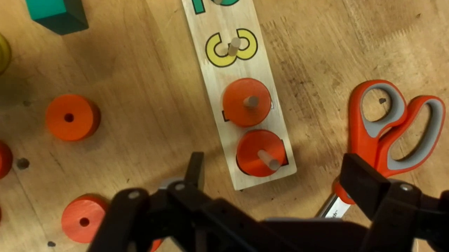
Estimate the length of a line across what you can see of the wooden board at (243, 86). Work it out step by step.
Real size ~ 5.5 cm
Edges: (208, 96), (273, 78)
Apparent size = sqrt((273 - 208)**2 + (96 - 78)**2) = 67 px
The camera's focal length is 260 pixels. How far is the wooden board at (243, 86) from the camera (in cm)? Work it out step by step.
Distance from the camera = focal length * real size / apparent size = 260 * 5.5 / 67 = 21.3 cm
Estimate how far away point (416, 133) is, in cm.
22.4
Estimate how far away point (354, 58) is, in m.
0.215
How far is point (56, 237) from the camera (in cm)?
20.8
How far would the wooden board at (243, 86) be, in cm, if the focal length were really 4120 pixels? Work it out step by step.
Distance from the camera = focal length * real size / apparent size = 4120 * 5.5 / 67 = 338.2 cm
